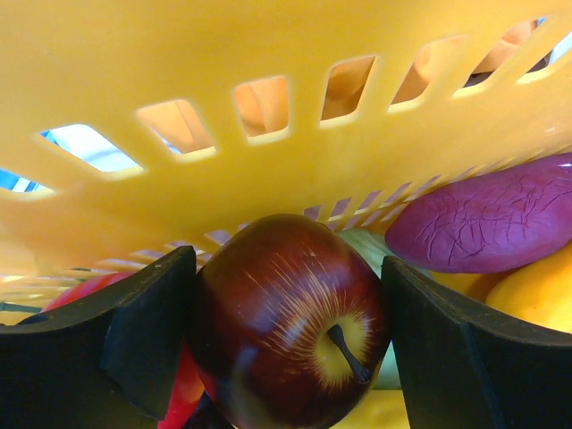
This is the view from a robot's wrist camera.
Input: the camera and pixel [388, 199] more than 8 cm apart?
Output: yes
